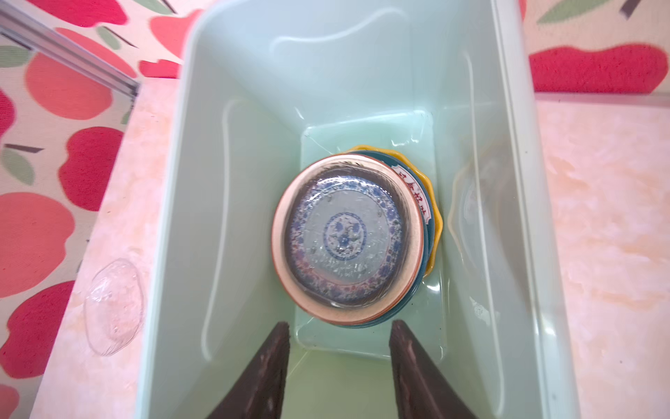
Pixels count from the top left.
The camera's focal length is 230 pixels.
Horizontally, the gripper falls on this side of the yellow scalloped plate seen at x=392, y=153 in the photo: left
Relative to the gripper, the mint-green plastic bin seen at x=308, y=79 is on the left.
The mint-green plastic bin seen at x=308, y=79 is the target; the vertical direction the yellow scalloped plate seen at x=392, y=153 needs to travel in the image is up.
